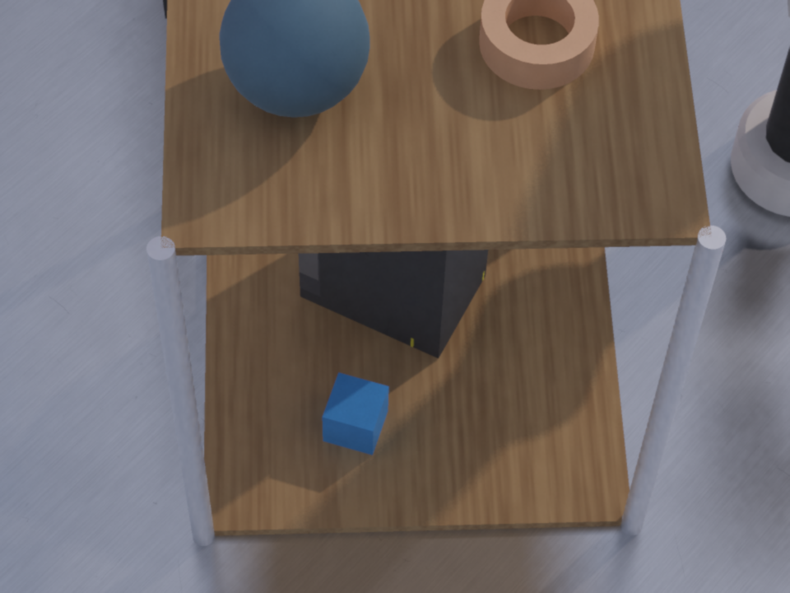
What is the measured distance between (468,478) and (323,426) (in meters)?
0.088

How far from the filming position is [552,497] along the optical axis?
3.826ft

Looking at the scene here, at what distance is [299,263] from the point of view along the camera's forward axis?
1.197 meters

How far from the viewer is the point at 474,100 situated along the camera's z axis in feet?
3.086

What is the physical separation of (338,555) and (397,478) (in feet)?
0.183

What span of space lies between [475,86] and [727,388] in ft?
1.131

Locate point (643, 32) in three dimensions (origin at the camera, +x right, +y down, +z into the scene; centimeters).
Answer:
(11.6, -12.3, 96.3)

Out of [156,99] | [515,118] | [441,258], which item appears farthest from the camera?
[156,99]

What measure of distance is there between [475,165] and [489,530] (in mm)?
307

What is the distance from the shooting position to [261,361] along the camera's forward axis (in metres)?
1.208

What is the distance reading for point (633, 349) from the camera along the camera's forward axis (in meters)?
1.224

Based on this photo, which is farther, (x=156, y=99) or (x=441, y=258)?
(x=156, y=99)

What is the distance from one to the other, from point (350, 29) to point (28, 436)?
40.3 centimetres

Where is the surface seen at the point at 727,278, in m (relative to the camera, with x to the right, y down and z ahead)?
(0.202, -0.011, 1.250)

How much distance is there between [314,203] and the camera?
0.911 metres

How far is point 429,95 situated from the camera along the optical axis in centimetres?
94.2

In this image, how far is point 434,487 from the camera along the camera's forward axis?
116.8cm

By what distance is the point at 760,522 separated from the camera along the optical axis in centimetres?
116.8

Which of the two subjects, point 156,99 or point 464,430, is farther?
point 156,99

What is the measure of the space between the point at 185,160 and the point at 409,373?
1.050 ft

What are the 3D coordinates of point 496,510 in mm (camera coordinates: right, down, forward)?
(57, 120, 1162)

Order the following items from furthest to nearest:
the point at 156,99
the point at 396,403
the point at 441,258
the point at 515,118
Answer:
1. the point at 156,99
2. the point at 396,403
3. the point at 441,258
4. the point at 515,118
